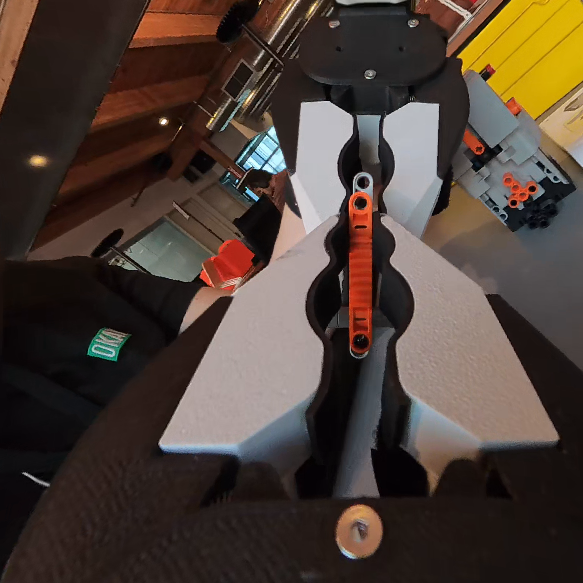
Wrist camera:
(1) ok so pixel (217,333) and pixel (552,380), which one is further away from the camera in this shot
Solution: Pixel (217,333).
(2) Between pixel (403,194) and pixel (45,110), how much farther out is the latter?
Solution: 347.4 cm.
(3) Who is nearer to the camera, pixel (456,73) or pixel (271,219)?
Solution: Pixel (456,73).
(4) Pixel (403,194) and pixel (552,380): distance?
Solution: 10.3 cm.
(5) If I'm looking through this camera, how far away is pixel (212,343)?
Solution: 8.9 cm.
